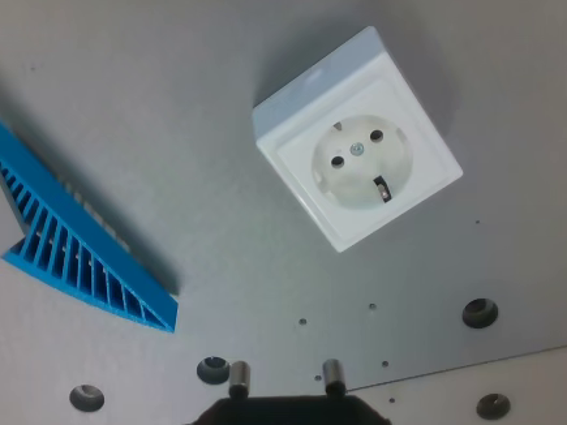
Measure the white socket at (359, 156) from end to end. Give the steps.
True size ≈ 7.0 cm
Endpoints: (307, 72), (397, 215)
Size in the image = √((397 − 307)² + (215 − 72)²) = 169 px
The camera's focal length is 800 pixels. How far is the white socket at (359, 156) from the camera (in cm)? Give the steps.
Distance from the camera = focal length × true size ÷ size in the image = 800 × 7.0 ÷ 169 = 33.1 cm
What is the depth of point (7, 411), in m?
0.427
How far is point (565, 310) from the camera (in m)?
0.394
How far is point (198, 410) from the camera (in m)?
0.423
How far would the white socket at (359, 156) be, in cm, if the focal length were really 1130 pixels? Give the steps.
Distance from the camera = focal length × true size ÷ size in the image = 1130 × 7.0 ÷ 169 = 46.8 cm
